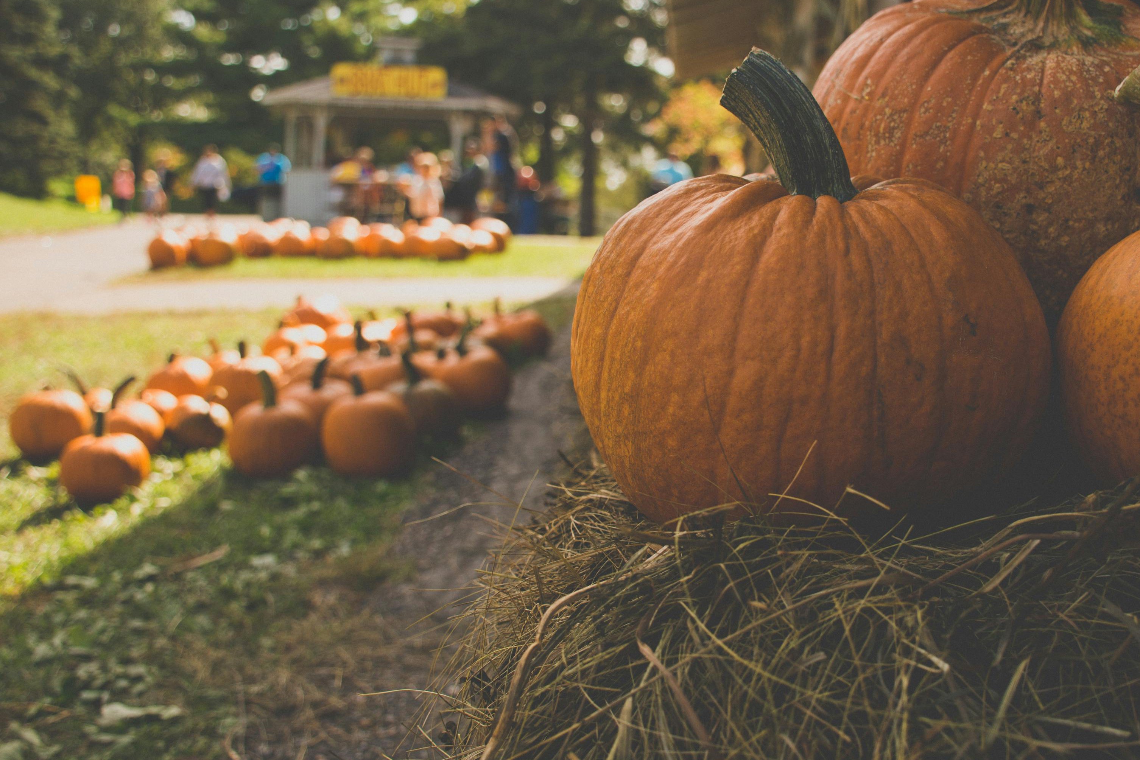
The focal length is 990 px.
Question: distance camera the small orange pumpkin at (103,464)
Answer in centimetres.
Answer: 301.9 centimetres.

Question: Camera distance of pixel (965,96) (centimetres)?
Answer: 154.9 centimetres.

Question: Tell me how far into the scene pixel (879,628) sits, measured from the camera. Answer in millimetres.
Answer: 1185 millimetres.

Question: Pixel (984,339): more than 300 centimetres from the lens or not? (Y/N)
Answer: N.

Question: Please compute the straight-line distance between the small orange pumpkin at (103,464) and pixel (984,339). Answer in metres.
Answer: 2.809 metres.

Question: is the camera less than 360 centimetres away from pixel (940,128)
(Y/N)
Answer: Y.

